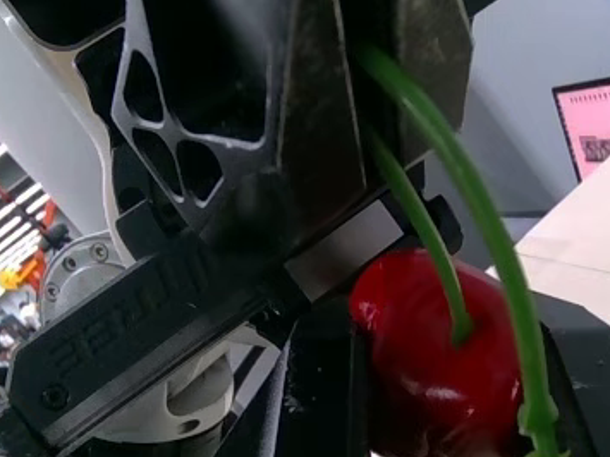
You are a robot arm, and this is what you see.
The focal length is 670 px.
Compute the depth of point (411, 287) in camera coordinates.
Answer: I'd estimate 3.0 inches.
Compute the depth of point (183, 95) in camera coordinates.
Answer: I'd estimate 2.8 inches.
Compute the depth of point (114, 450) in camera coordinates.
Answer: I'd estimate 8.6 inches.
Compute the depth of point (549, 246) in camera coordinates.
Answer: I'd estimate 24.7 inches.
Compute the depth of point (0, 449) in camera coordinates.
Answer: I'd estimate 3.9 inches.
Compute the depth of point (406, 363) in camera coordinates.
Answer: I'd estimate 2.9 inches.
